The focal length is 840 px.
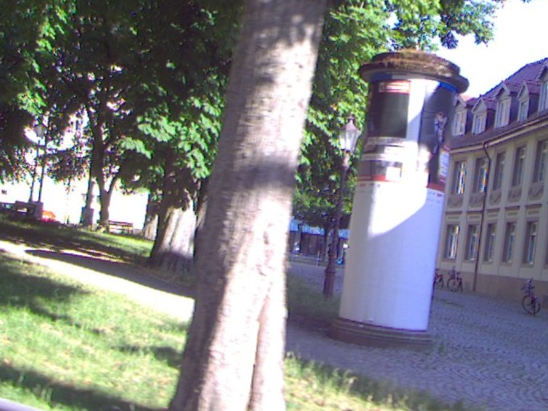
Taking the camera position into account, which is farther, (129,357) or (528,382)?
(528,382)

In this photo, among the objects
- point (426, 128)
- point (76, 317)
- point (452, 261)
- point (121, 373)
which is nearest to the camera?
point (121, 373)

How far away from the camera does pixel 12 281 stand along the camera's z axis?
12339 millimetres

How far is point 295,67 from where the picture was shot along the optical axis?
4.72 metres

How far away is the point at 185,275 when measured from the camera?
58.2 ft

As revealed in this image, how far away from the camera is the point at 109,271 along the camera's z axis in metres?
17.0

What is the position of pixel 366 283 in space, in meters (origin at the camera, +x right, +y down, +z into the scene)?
(1.35, 1.10, 12.12)

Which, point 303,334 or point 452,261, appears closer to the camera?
point 303,334

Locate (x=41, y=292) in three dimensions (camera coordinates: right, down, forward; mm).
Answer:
(-3087, 1126, 11504)

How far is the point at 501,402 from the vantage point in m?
8.73

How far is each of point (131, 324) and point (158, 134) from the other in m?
6.79

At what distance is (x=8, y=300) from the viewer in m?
10.5

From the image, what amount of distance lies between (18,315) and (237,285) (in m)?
5.70

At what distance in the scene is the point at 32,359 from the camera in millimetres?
7390

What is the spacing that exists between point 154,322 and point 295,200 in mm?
6157

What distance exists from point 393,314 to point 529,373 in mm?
2077

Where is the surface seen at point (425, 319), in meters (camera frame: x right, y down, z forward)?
(2.24, 1.61, 12.17)

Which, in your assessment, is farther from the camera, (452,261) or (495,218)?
(452,261)

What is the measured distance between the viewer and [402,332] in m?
11.9

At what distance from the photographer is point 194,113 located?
1690 cm

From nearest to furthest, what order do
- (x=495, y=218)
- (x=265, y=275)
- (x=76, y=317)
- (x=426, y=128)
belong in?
(x=265, y=275), (x=76, y=317), (x=426, y=128), (x=495, y=218)

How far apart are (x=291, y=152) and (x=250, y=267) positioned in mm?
662

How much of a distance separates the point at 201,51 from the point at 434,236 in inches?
203
